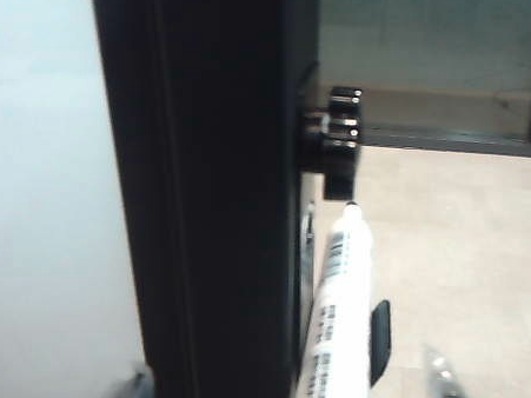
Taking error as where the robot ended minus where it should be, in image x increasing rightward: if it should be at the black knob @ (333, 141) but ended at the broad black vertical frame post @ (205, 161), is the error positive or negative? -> negative
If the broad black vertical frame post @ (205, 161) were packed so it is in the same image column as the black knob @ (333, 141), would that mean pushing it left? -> no
